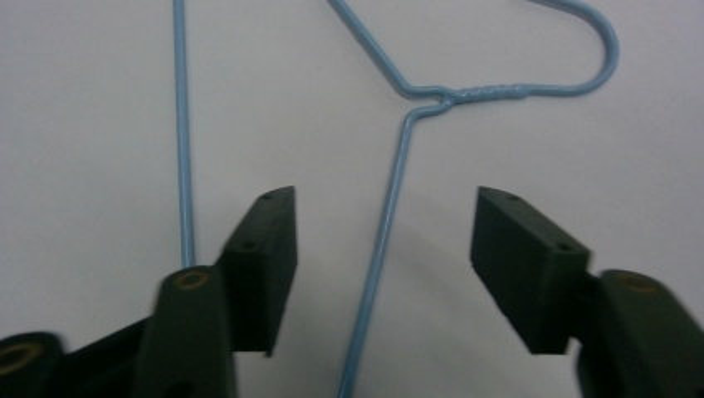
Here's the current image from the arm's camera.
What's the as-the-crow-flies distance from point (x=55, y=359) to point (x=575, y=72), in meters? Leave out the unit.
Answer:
0.203
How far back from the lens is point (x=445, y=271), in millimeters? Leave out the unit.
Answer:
143
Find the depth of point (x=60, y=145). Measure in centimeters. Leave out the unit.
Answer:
15.8
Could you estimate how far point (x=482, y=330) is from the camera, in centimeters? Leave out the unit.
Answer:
13.8
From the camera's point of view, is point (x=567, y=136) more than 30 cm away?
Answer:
no
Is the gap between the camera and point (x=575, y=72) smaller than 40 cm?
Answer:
yes
